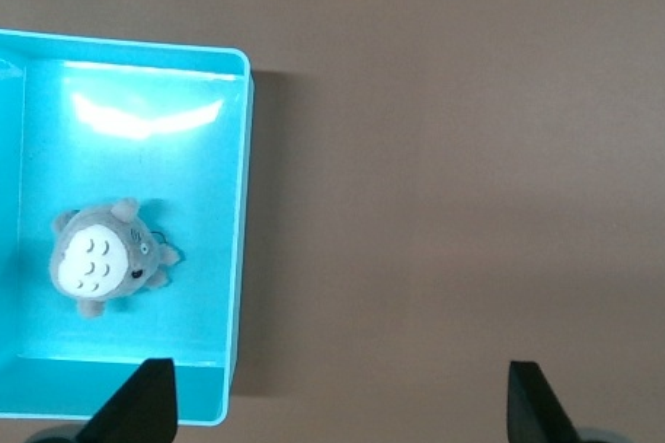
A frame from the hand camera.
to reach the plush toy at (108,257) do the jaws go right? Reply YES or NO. NO
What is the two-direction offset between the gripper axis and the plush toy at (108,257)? 9.0 in left, then 1.4 in down
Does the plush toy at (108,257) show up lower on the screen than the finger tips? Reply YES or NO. NO
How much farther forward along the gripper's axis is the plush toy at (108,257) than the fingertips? Roughly 13.0 in
